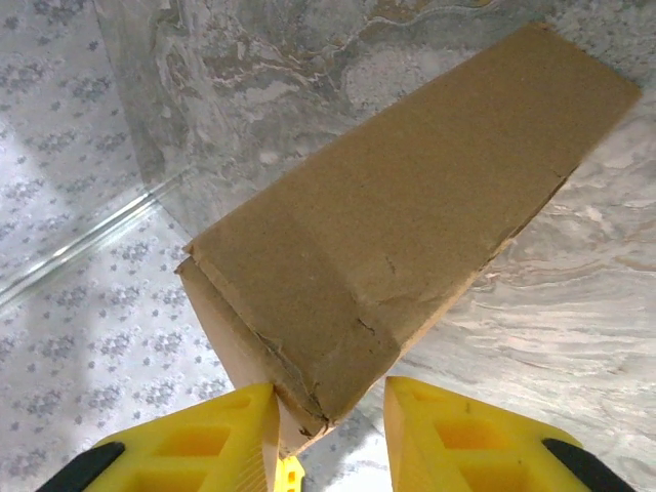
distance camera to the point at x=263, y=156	37.2cm
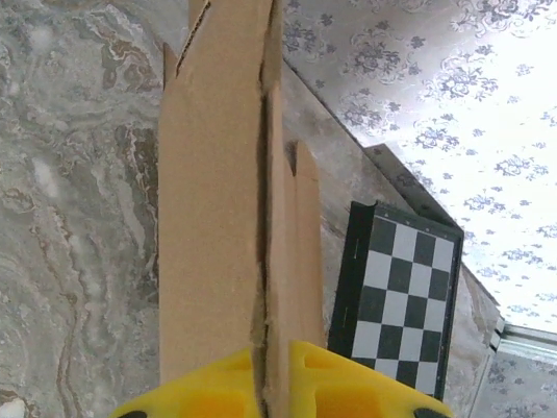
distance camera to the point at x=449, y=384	61.3cm
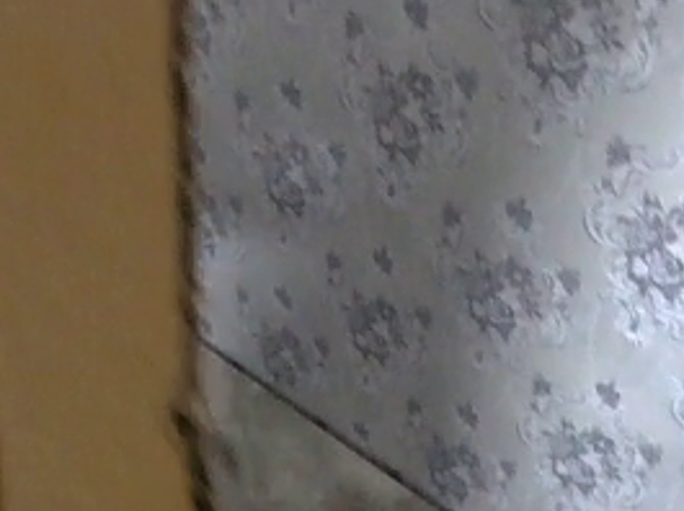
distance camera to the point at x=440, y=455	51.6cm
